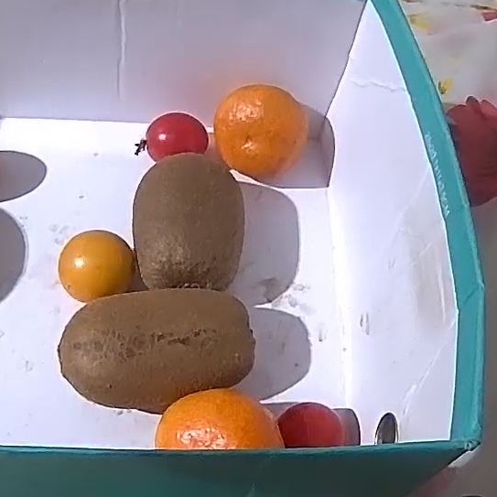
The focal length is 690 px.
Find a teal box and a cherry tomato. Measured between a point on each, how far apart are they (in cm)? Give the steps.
Teal box: at (53, 53), depth: about 29.7 cm
Cherry tomato: at (175, 132), depth: about 31.3 cm
Offset across the image: about 6.9 cm
Depth offset = 31.3 - 29.7 = 1.6 cm
Total distance = sqrt(offset across the image^2 + depth offset^2) = sqrt(6.9^2 + 1.6^2) = 7.1 cm
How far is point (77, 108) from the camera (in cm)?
32.9
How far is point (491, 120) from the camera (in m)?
0.371
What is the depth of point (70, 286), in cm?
27.8
